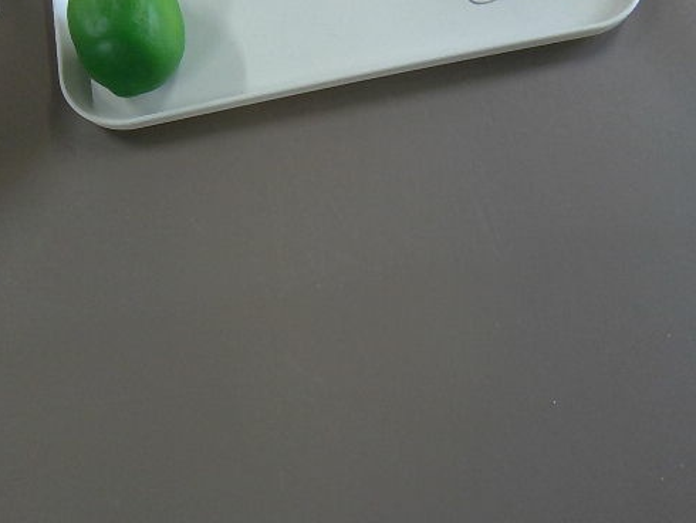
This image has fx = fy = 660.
Does the surface at (641, 138) lie beyond 15 cm of the camera?
Answer:
yes
which one closer to camera, the surface at (622, 483) or the surface at (566, 144)?
Answer:
The closer one is the surface at (622, 483).
How far is the surface at (264, 519) from where the picture was taken?
Answer:
Approximately 29.0 cm.
Please compute the straight-line distance between the surface at (264, 519) and the surface at (622, 483).
Answer:
It comes to 15.7 cm.
How far into the scene is the surface at (548, 130), counting from the camera?
Answer:
33.4 cm.
Distance of the surface at (668, 243) from the lens?
Answer:
It's roughly 31.5 cm from the lens.
Estimate the camera's range to the surface at (415, 226).
Answer:
32.4 cm.
